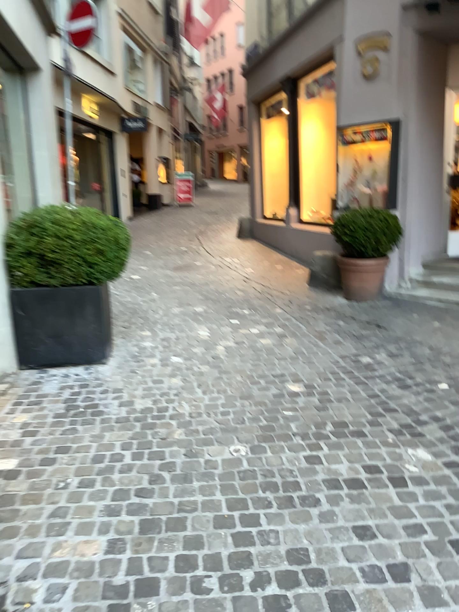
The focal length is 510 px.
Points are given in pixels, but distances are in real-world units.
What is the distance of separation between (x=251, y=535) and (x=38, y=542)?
0.79 m

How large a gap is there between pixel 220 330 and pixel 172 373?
0.92 meters

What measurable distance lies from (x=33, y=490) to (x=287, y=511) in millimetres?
1095

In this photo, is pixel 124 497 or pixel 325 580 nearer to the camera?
pixel 325 580

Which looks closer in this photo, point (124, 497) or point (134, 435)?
point (124, 497)

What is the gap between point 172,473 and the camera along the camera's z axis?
2.35 m

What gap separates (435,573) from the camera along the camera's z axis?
1729 mm

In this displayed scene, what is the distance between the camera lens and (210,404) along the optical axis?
122 inches

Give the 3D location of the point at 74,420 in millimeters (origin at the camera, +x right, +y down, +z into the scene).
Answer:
(-868, 683, 2855)

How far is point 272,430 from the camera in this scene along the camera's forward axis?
277 centimetres

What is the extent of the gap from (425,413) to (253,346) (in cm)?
147

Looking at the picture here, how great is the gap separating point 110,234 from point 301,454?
2.16 metres

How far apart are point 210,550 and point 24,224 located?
8.81 feet

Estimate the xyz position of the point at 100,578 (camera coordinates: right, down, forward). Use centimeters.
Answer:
(-43, 94, 172)

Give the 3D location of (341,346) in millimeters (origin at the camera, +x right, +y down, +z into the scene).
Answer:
(892, 373, 3998)

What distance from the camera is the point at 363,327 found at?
4.41m

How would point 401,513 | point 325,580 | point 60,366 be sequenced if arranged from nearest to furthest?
point 325,580, point 401,513, point 60,366

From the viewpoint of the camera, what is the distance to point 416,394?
10.5ft

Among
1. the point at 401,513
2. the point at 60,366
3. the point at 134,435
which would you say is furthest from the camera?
the point at 60,366

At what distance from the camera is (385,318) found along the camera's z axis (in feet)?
15.2

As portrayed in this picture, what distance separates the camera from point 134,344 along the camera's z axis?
13.3ft

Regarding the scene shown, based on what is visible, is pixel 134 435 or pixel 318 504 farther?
pixel 134 435

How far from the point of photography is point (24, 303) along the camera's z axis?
11.9 ft
